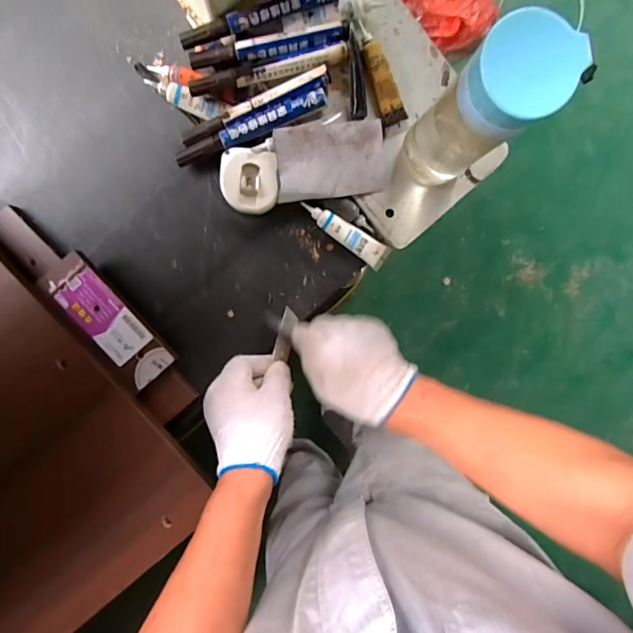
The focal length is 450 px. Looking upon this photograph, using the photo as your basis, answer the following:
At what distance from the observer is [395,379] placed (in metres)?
0.450

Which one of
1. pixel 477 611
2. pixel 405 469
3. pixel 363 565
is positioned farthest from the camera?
pixel 405 469

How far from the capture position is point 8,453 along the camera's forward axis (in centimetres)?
45.0

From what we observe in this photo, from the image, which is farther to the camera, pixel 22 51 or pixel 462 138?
pixel 22 51

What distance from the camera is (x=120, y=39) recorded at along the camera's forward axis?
48.4cm

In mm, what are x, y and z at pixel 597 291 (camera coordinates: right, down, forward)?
(834, -70, 1335)

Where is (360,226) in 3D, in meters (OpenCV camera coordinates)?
(0.049, -0.098, 0.504)

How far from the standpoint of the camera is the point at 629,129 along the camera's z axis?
1308mm

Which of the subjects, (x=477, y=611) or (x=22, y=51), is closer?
(x=477, y=611)

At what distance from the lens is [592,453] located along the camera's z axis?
34.7cm

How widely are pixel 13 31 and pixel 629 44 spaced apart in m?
1.494

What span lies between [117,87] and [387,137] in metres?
0.291

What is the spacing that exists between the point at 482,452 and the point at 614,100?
1.358 meters

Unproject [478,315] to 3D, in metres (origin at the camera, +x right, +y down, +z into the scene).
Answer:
(0.481, 0.000, 1.331)

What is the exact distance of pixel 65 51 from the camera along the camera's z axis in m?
0.482

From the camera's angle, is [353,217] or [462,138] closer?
[462,138]

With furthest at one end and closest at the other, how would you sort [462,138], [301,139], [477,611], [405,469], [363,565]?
[405,469] > [301,139] > [462,138] > [363,565] > [477,611]

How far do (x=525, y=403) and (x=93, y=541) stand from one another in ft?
3.850

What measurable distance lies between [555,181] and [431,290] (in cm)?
47.8

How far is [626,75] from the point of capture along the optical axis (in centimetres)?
128.5

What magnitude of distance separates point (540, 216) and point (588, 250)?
0.563ft

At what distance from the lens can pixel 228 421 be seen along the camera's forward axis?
1.337ft

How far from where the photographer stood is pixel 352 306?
132.5 cm
